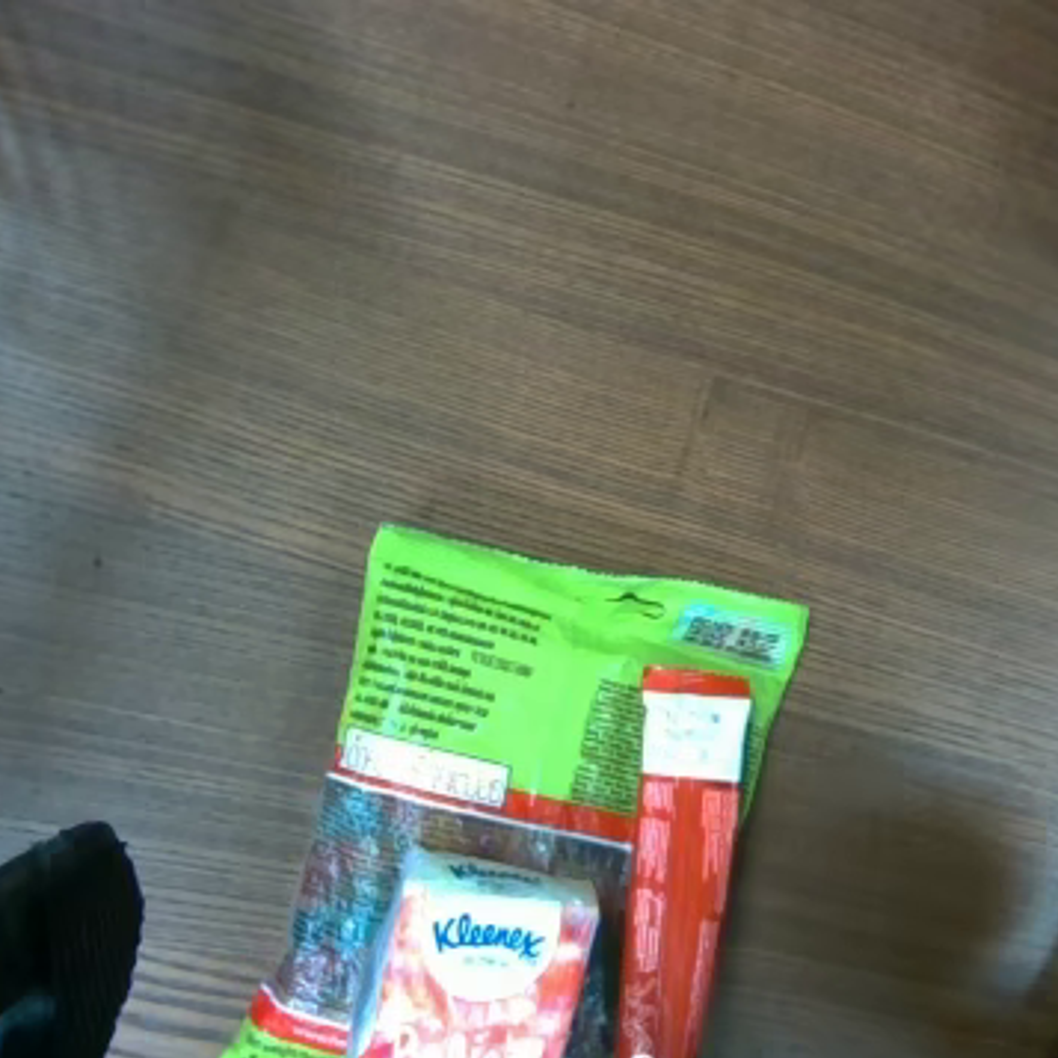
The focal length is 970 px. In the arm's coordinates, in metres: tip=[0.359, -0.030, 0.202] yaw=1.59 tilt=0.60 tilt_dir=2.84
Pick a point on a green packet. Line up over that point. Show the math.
Green packet: pixel (511, 641)
Where the gripper would land: (477, 719)
Gap right in the image ≈ 0.009 m
Gap up in the image ≈ 0.022 m
Image right, in the arm's axes = (cos(yaw), sin(yaw)) = (cos(1.59), sin(1.59)) = (-0.019, 1.000)
Image up, in the arm's axes = (-sin(yaw), cos(yaw)) = (-1.000, -0.019)
Move = gap right * image right + gap up * image up = 0.009 * (-0.019, 1.000) + 0.022 * (-1.000, -0.019) = (-0.022, 0.009) m
New position = tip + move = (0.359, -0.030) + (-0.022, 0.009) = (0.337, -0.021) m
Distance to move = sqrt((-0.022)^2 + 0.009^2) = 0.024 m
Lined up to begin with (within 0.02 m)? 0.024 >= 0.02, so no
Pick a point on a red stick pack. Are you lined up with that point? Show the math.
Red stick pack: pixel (683, 831)
Where the gripper would land: (477, 719)
Gap right in the image ≈ 0.060 m
Gap up in the image ≈ -0.032 m
Image right, in the arm's axes = (cos(yaw), sin(yaw)) = (cos(1.59), sin(1.59)) = (-0.019, 1.000)
Image up, in the arm's axes = (-sin(yaw), cos(yaw)) = (-1.000, -0.019)
Move = gap right * image right + gap up * image up = 0.060 * (-0.019, 1.000) + (-0.032) * (-1.000, -0.019) = (0.031, 0.061) m
New position = tip + move = (0.359, -0.030) + (0.031, 0.061) = (0.390, 0.031) m
Distance to move = sqrt(0.031^2 + 0.061^2) = 0.068 m
Lined up (within 0.02 m)? 0.068 >= 0.02, so no
